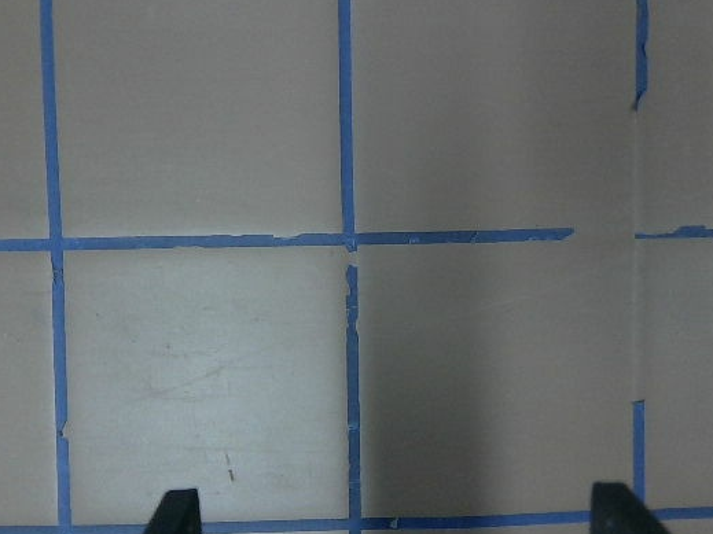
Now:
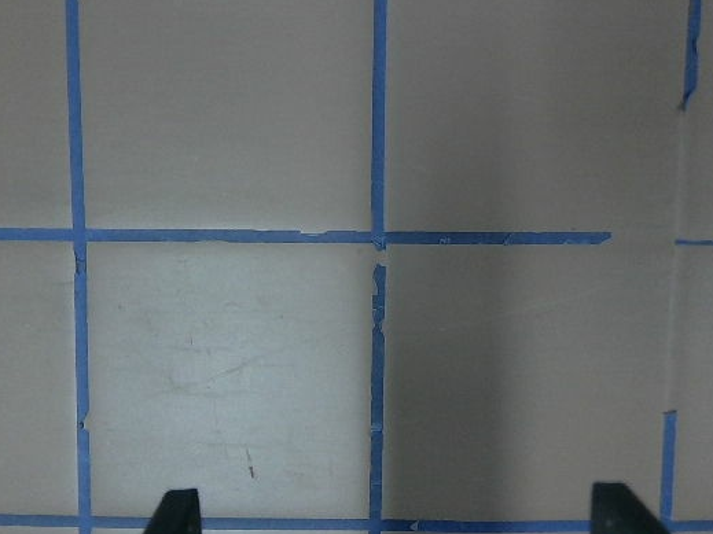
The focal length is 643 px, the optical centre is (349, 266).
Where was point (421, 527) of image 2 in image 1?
[400, 525]
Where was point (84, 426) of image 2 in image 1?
[63, 434]
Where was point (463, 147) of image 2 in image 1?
[428, 150]
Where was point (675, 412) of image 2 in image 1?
[642, 401]
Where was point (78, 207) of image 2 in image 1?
[55, 218]
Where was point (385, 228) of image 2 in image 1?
[356, 230]
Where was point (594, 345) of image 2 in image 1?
[562, 338]
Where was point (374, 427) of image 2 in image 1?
[351, 426]
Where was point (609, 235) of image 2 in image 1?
[571, 231]
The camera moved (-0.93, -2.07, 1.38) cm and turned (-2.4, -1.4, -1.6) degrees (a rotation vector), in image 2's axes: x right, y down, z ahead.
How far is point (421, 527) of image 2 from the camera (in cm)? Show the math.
Same point in image 1: (400, 525)
Lens distortion: small
With the camera's turn undone = (400, 525) rotated by (2.4, 1.4, 1.6) degrees = (408, 496)
Parallax in y = 496 - 527 = -31 px
Pixels from centre = 496 - 266 = 230 px
Depth = (focal length × move down - pixels from centre × move ahead) / parallax = (643 × (-2.07) - 230 × 1.38) / (-31) = (-1331.01 - 317.4) / (-31) = -1648.41 / (-31) = 53.2 cm
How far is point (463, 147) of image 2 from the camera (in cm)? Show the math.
Same point in image 1: (428, 150)
Lens distortion: small
With the camera's turn undone = (428, 150) rotated by (2.4, 1.4, 1.6) degrees = (448, 124)
Parallax in y = 124 - 147 = -23 px
Pixels from centre = 124 - 266 = -142 px
Depth = (focal length × move down - pixels from centre × move ahead) / parallax = (643 × (-2.07) - (-142) × 1.38) / (-23) = (-1331.01 - (-195.96)) / (-23) = -1135.05 / (-23) = 49.4 cm
